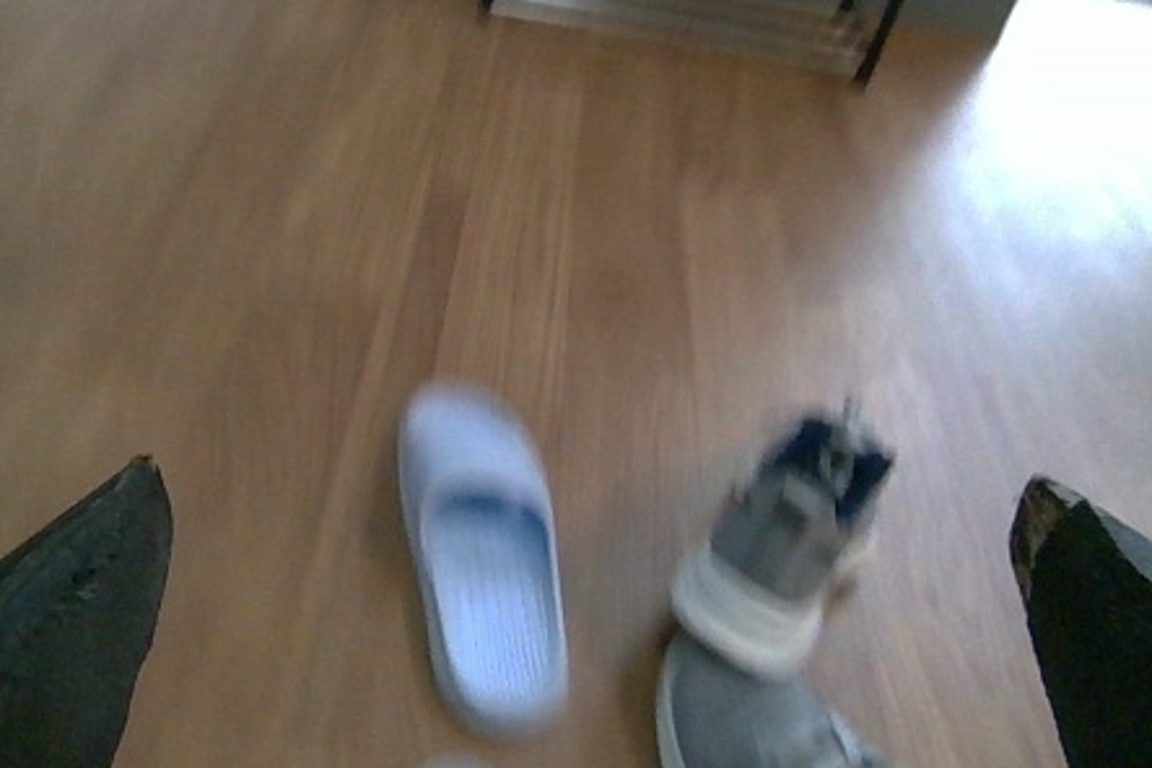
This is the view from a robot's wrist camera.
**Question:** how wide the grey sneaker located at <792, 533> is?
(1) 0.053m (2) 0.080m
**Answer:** 2

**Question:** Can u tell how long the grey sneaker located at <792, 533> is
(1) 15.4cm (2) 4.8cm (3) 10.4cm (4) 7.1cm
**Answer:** 1

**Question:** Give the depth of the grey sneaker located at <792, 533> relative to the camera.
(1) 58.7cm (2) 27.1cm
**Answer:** 1

